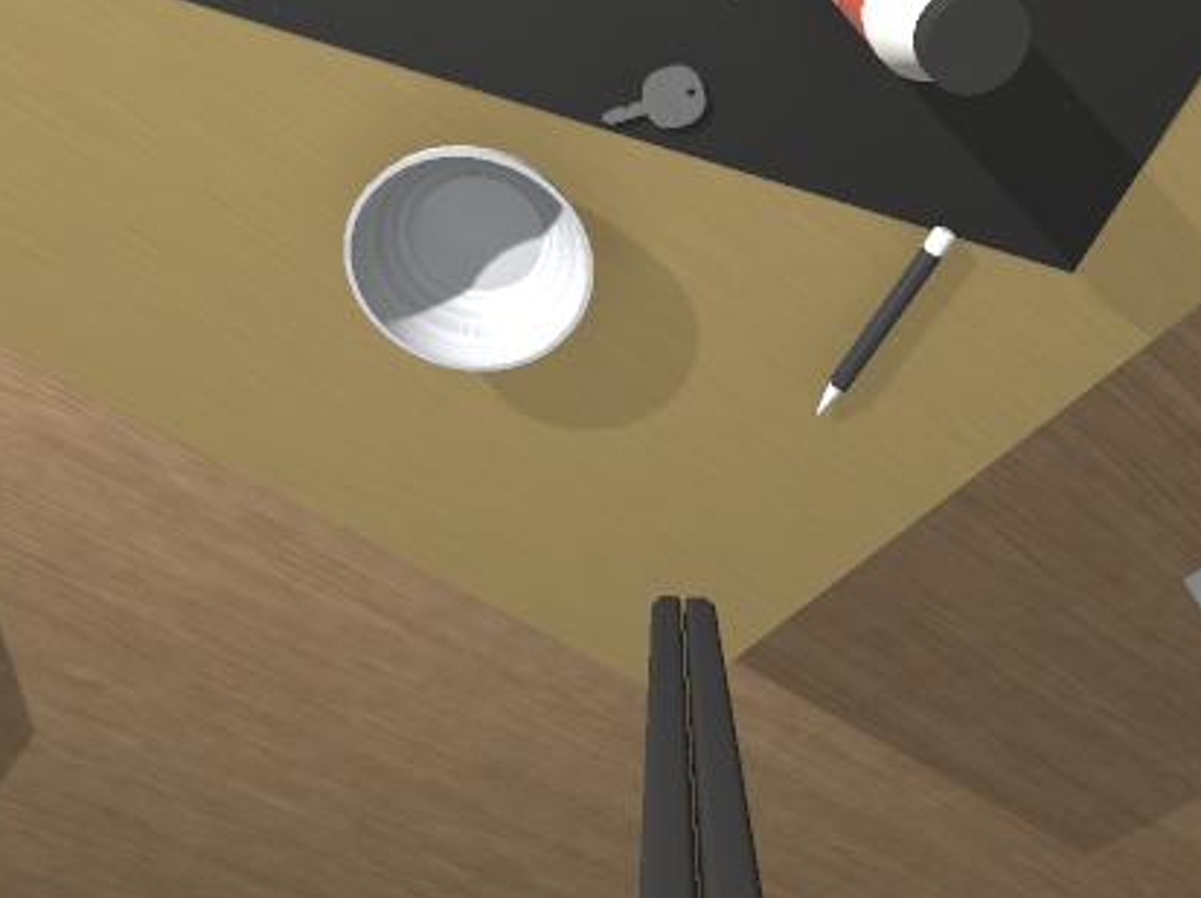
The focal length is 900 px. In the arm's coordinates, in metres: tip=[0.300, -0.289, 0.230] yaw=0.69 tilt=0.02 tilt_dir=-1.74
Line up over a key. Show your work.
Key: pixel (667, 100)
Where the gripper would land: (660, 97)
Error right in the image ≈ 0.003 m
Error up in the image ≈ -0.001 m
Image right, in the arm's axes = (cos(yaw), sin(yaw)) = (cos(0.69), sin(0.69)) = (0.771, 0.637)
Image up, in the arm's axes = (-sin(yaw), cos(yaw)) = (-0.637, 0.771)
Move = error right × image right + error up × image up = 0.003 × (0.771, 0.637) + (-0.001) × (-0.637, 0.771) = (0.003, 0.001) m
Goal = tip + move = (0.300, -0.289) + (0.003, 0.001) = (0.303, -0.288) m
Distance to move = √(0.003² + 0.001²) = 0.003 m
Lined up before moving (within 0.02 m)? 0.003 < 0.02, so yes
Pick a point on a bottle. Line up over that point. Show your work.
Bottle: pixel (926, 1)
Where the gripper would land: (660, 97)
Error right in the image ≈ 0.075 m
Error up in the image ≈ 0.065 m
Image right, in the arm's axes = (cos(yaw), sin(yaw)) = (cos(0.69), sin(0.69)) = (0.771, 0.637)
Image up, in the arm's axes = (-sin(yaw), cos(yaw)) = (-0.637, 0.771)
Move = error right × image right + error up × image up = 0.075 × (0.771, 0.637) + 0.065 × (-0.637, 0.771) = (0.016, 0.098) m
Goal = tip + move = (0.300, -0.289) + (0.016, 0.098) = (0.316, -0.191) m
Distance to move = √(0.016² + 0.098²) = 0.099 m
Lined up before moving (within 0.02 m)? 0.099 ≥ 0.02, so no
